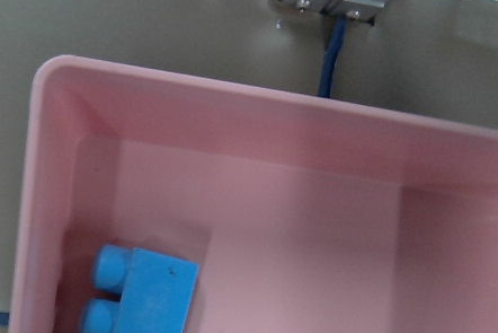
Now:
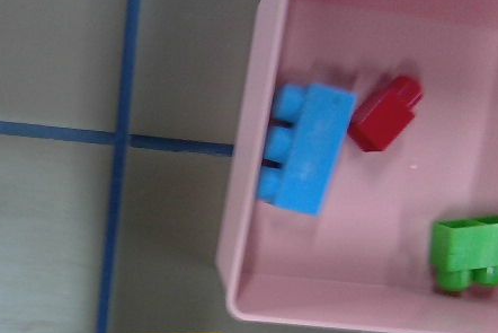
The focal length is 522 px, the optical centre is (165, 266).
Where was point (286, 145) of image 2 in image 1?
[109, 324]
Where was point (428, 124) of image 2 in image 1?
[316, 292]
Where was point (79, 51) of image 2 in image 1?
out of view
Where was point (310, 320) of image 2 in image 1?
out of view
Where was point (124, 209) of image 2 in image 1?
out of view
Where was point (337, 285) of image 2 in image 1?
out of view
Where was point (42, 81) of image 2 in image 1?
out of view
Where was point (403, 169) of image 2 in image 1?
out of view
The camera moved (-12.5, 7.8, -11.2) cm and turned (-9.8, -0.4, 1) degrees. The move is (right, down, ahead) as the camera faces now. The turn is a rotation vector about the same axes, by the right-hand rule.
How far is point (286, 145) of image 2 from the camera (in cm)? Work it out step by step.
Match in image 1: (109, 324)
Lens distortion: small
Corrected for the turn = (109, 324) rotated by (9.8, 0.4, -1) degrees = (113, 235)
Parallax in x = 113 - 286 = -173 px
Pixels from centre = 113 - 165 = -52 px
Depth = (focal length × move right - pixels from centre × move ahead) / parallax = (522 × (-12.5) - (-52) × (-11.2)) / (-173) = (-6525 - 582.4) / (-173) = -7107.4 / (-173) = 41.1 cm
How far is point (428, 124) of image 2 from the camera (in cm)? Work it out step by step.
Match in image 1: (316, 292)
Lens distortion: small
Corrected for the turn = (316, 292) rotated by (9.8, 0.4, -1) degrees = (321, 200)
Parallax in x = 321 - 428 = -107 px
Pixels from centre = 321 - 165 = 156 px
Depth = (focal length × move right - pixels from centre × move ahead) / parallax = (522 × (-12.5) - 156 × (-11.2)) / (-107) = (-6525 - (-1747.2)) / (-107) = -4777.8 / (-107) = 44.7 cm
